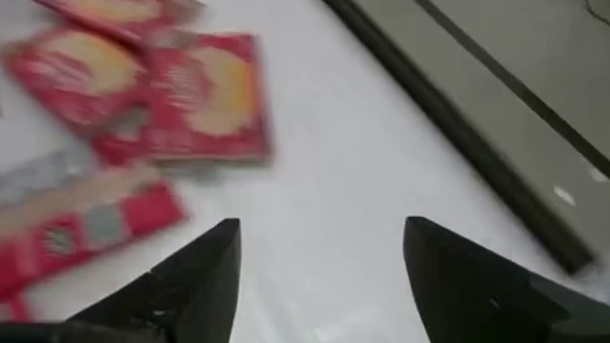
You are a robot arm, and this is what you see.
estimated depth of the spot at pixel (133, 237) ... 30.4 cm
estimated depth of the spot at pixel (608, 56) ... 174.9 cm
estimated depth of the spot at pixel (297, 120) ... 39.0 cm
